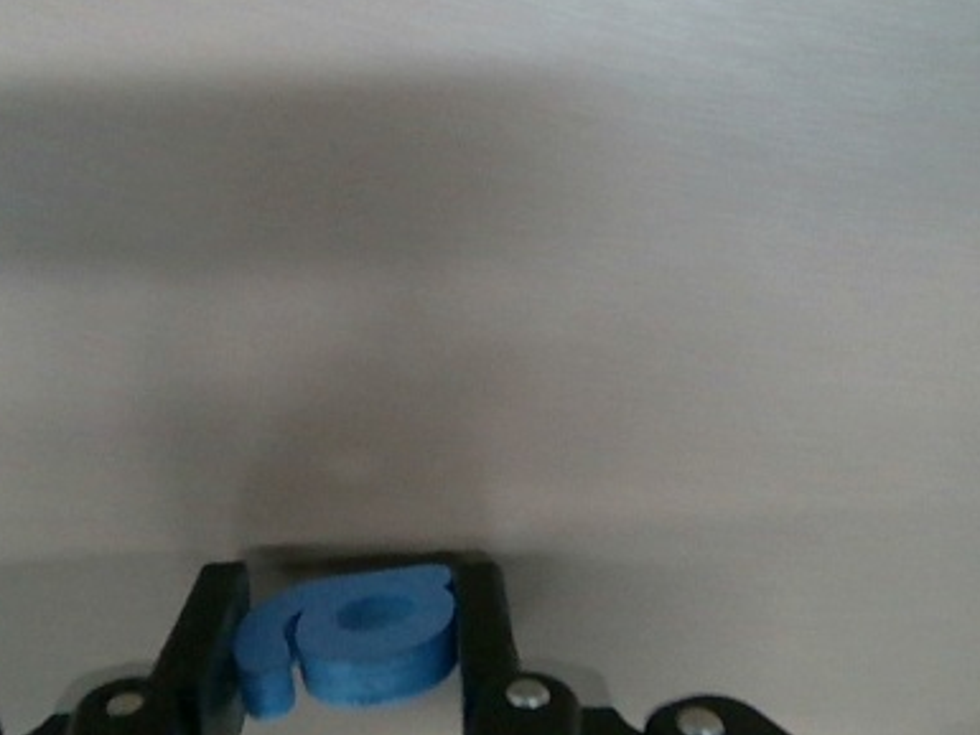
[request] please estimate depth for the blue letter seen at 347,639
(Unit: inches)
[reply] About 5.3 inches
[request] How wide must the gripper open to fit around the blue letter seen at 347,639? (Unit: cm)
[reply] About 3.1 centimeters
